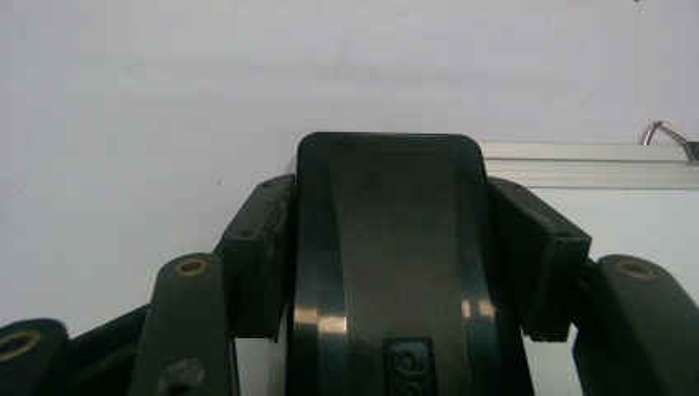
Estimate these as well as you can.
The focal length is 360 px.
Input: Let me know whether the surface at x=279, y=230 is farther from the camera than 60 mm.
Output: yes
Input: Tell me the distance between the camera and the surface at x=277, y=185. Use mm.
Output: 93
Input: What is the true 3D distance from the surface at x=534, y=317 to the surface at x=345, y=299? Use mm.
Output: 39
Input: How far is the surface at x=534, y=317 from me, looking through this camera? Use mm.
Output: 73
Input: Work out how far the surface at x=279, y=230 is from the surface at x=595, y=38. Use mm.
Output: 182
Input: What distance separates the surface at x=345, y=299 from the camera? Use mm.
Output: 73
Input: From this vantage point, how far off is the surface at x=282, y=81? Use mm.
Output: 153
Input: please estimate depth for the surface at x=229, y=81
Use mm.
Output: 152
